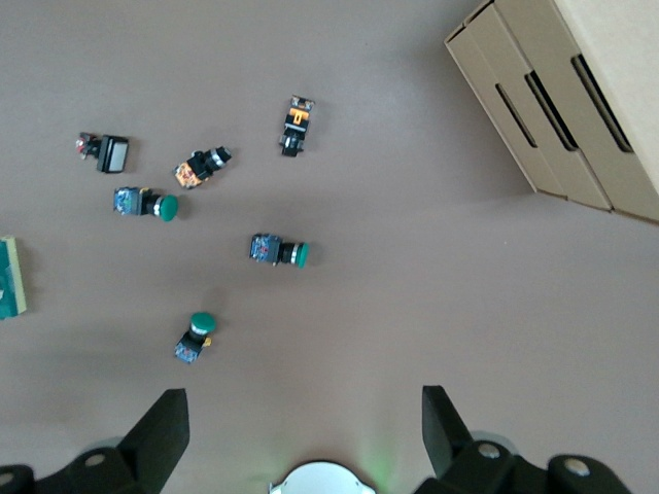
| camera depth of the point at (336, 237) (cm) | 58.3 |
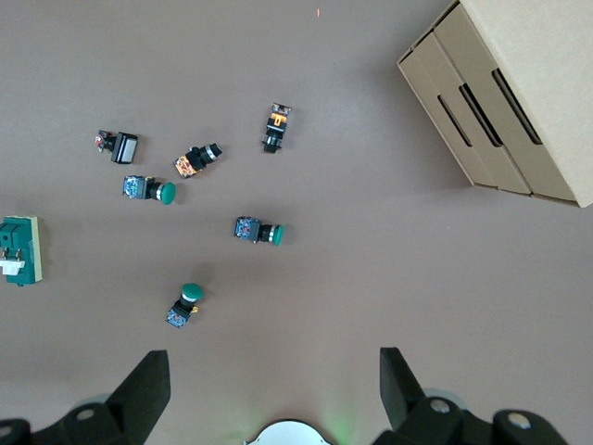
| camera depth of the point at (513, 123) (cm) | 37.8 |
